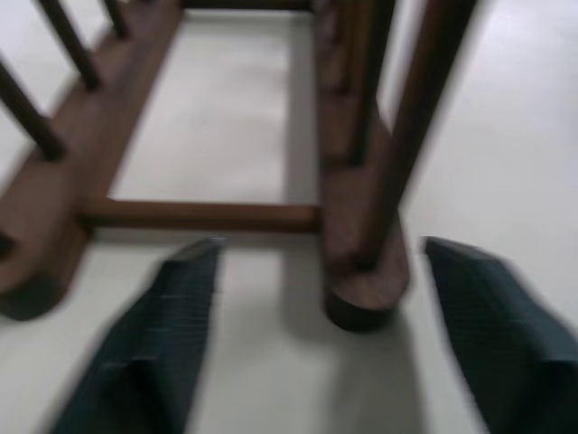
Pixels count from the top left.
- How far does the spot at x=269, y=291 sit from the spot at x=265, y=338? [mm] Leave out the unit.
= 15
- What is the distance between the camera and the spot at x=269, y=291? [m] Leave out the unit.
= 0.11
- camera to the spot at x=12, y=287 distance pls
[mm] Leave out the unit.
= 96
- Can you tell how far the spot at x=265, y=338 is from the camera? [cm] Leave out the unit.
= 10
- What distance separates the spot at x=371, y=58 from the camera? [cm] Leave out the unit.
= 9
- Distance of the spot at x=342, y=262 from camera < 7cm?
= no
